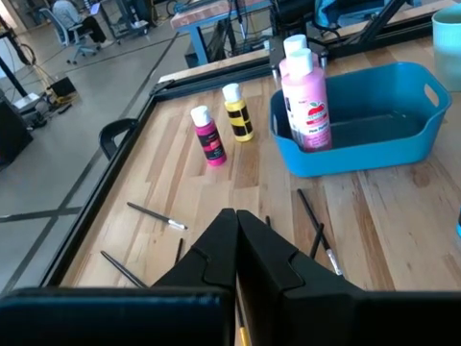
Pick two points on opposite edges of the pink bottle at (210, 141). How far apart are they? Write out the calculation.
Real size ≈ 10.0 cm
Endpoints: (198, 107), (218, 164)
Apparent size = √((218 − 198)² + (164 − 107)²) = 60 px
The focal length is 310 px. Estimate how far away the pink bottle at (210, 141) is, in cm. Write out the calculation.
Depth = focal length × real size ÷ apparent size = 310 × 10.0 ÷ 60 = 51.7 cm
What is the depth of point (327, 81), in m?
0.46
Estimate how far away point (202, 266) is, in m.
0.07
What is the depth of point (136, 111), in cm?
315.2
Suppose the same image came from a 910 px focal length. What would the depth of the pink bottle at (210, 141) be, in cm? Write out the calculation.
Depth = focal length × real size ÷ apparent size = 910 × 10.0 ÷ 60 = 151.7 cm
